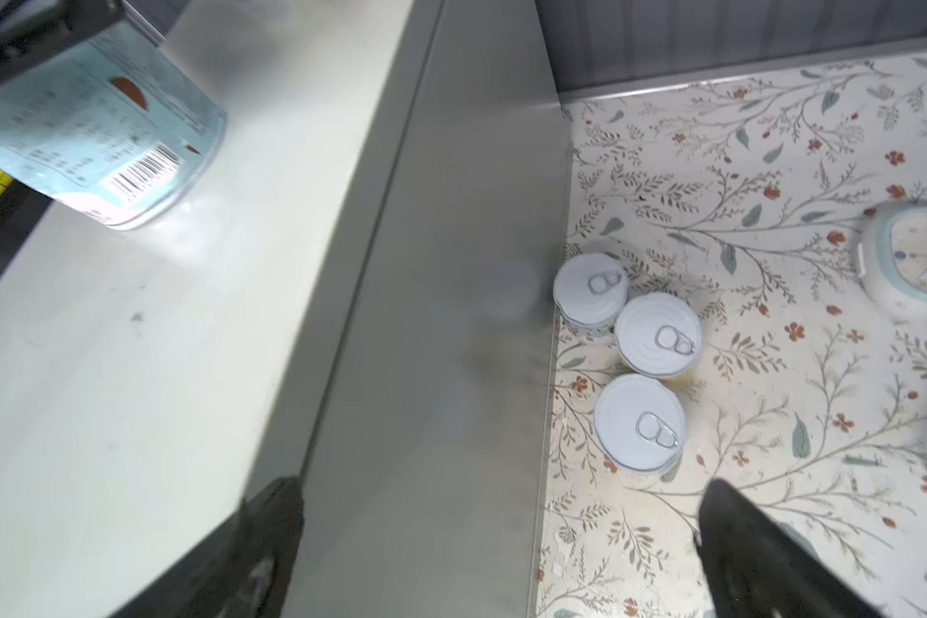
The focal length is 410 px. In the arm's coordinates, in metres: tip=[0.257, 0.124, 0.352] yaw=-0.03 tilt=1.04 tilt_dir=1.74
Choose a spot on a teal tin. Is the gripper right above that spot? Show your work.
Teal tin: pixel (92, 130)
Spot straight below the gripper: (619, 523)
Offset right in the image ≈ -0.148 m
Offset up in the image ≈ 0.121 m
Image right, in the arm's axes = (cos(yaw), sin(yaw)) = (cos(-0.03), sin(-0.03)) = (1.000, -0.030)
Image up, in the arm's axes = (-sin(yaw), cos(yaw)) = (0.030, 1.000)
Move = offset right × image right + offset up × image up = -0.148 × (1.000, -0.030) + 0.121 × (0.030, 1.000) = (-0.144, 0.125) m
Goal = tip + move = (0.257, 0.124) + (-0.144, 0.125) = (0.113, 0.249) m
Distance to move = √((-0.144)² + 0.125²) = 0.191 m
Lined up (within 0.02 m)? 0.191 ≥ 0.02, so no
